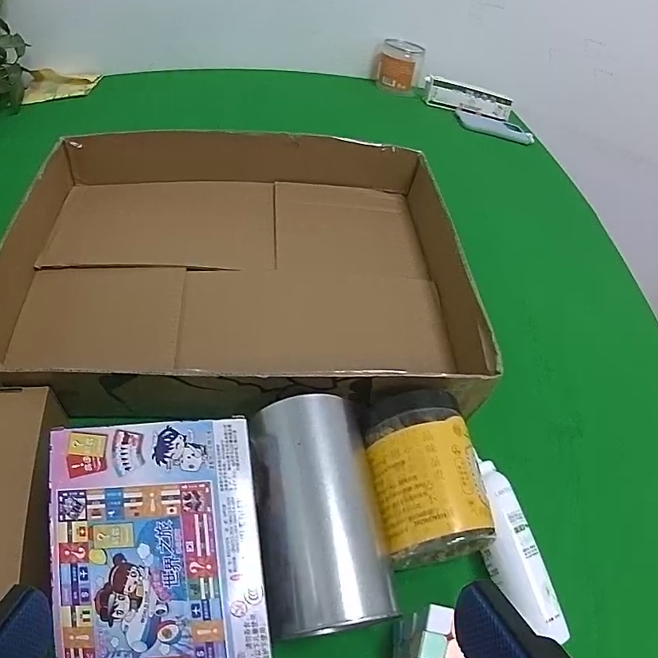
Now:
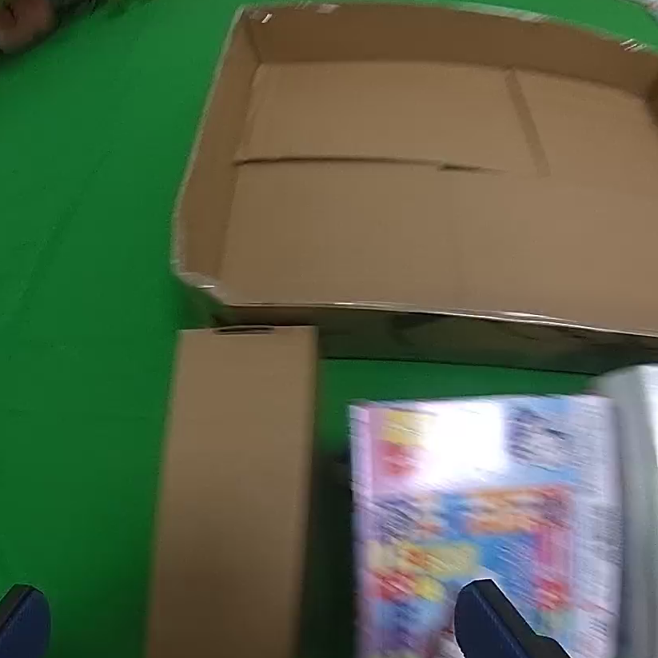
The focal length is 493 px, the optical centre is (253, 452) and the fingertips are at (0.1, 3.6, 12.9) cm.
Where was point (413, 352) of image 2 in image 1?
[128, 408]
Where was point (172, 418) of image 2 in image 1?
out of view
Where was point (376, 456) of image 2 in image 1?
[65, 464]
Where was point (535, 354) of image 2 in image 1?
[222, 402]
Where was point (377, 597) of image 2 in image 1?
[62, 562]
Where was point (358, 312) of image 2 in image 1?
[79, 375]
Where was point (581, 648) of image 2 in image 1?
[230, 610]
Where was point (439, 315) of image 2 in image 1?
[133, 374]
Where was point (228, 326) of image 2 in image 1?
out of view
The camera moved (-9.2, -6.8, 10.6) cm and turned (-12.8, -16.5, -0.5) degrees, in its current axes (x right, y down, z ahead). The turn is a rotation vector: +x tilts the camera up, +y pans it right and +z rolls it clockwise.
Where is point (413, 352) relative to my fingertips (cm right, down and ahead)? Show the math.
Match in image 1: (128, 408)
Lens distortion: too large to triangulate
Depth ≈ 30.8 cm
Right of the camera ≈ 10.6 cm
Down from the camera ≈ -6.6 cm
From the fingertips = (right, down, depth) - fingertips = (10.6, -6.6, 30.8) - (0.1, 3.6, 12.9) = (10.5, -10.2, 17.9) cm
If I closed now, would that point be between the fingertips? no
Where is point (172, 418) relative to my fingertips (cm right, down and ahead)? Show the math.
Match in image 1: out of view, so can't triangulate
Depth ≈ 29.4 cm
Right of the camera = (x - centre x) * depth / focal length = (172 - 253) * 29.4 / 493 = -4.8 cm
Down from the camera = (y - centre y) * depth / focal length = (418 - 452) * 29.4 / 493 = -2.0 cm
From the fingertips = (right, down, depth) - fingertips = (-4.8, -2.0, 29.4) - (0.1, 3.6, 12.9) = (-4.9, -5.6, 16.5) cm
If I closed now, would that point be between the fingertips? no
